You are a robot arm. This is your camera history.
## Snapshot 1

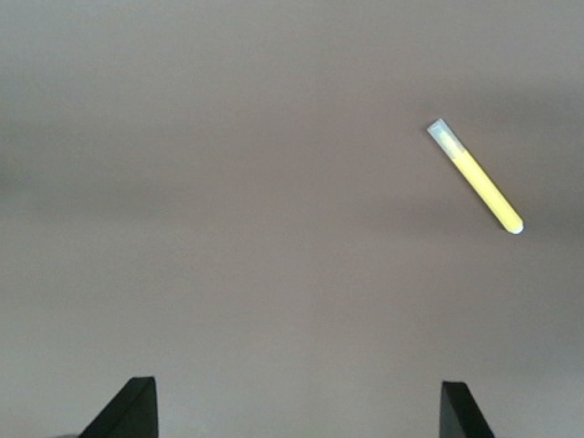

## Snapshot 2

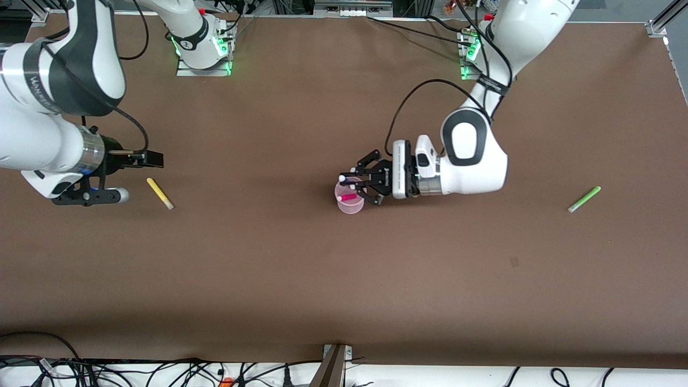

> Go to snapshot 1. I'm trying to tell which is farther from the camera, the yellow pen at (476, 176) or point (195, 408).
I'd go with point (195, 408).
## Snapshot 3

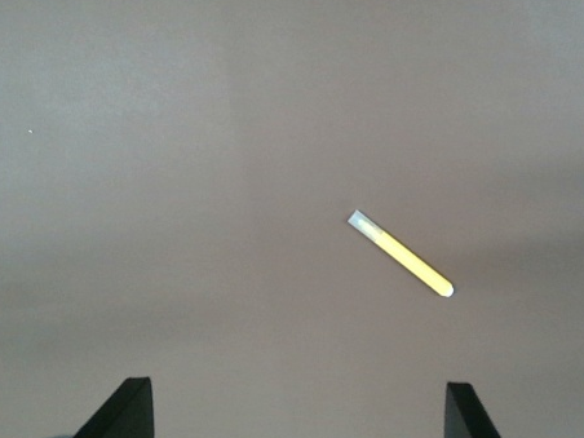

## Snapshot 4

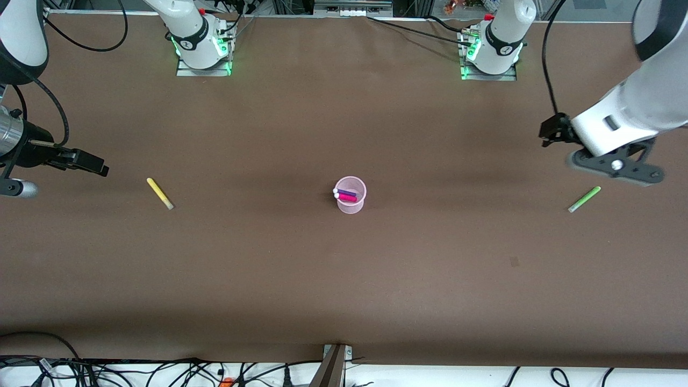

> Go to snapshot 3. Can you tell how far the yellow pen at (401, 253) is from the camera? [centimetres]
Somewhere near 50.2 cm.
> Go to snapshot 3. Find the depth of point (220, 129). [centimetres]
About 50.9 cm from the camera.
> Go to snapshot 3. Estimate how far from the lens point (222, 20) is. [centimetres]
Its depth is about 48.5 cm.
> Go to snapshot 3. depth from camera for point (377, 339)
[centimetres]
I'd estimate 53.6 cm.
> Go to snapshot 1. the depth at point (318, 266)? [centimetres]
Somewhere near 49.8 cm.
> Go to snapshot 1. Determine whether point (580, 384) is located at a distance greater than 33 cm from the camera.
yes
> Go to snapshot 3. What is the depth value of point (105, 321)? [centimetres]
57.3 cm from the camera.
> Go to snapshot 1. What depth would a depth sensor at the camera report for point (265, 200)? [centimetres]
47.5 cm, roughly.
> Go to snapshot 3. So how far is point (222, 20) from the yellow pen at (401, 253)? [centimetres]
Roughly 28.9 cm.
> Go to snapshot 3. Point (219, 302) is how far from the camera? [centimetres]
The camera is 55.0 cm from point (219, 302).
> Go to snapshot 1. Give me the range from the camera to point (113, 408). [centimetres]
I'd estimate 13.4 cm.
